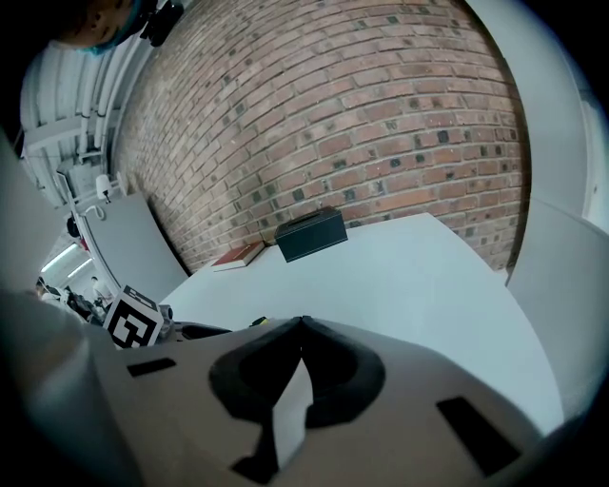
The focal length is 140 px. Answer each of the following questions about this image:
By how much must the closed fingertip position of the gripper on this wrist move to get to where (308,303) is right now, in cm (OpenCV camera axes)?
(1.6, 5.8, 15.4)

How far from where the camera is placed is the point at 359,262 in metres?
0.310

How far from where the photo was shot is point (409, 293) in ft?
0.622

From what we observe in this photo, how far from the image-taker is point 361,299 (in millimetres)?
223

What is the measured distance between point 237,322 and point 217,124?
0.724 m

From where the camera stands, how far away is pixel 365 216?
0.478 metres

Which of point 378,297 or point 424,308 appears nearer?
point 424,308

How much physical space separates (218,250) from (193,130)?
2.180 feet

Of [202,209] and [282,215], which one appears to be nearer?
[282,215]

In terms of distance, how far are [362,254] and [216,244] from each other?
0.803m

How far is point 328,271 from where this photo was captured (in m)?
0.327

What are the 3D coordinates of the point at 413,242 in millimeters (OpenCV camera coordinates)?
(256, -7, 290)

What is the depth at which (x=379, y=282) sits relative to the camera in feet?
0.784

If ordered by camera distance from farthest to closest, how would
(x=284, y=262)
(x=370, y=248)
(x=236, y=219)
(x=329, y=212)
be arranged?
(x=236, y=219) > (x=284, y=262) > (x=329, y=212) > (x=370, y=248)

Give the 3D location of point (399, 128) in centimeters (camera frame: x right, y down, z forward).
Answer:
(28.3, -34.7, 31.2)

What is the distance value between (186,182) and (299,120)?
68.4cm

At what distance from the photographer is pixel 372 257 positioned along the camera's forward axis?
30.9 cm

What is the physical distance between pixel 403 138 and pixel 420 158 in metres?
0.079

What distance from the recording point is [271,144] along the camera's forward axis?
44.1cm

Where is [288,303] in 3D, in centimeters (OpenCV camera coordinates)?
(-3.1, 12.0, 28.0)

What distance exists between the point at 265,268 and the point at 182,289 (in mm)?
543

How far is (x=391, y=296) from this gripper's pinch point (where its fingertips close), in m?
0.177

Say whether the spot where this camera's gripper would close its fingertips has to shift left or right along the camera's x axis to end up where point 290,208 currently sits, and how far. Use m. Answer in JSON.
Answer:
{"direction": "left", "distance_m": 0.045}

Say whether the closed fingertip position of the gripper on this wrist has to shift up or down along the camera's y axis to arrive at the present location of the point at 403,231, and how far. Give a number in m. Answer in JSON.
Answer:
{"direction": "up", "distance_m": 0.090}

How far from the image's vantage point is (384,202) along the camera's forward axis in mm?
433

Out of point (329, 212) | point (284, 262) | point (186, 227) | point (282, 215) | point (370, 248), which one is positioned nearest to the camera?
point (370, 248)

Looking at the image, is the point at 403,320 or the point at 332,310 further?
the point at 332,310
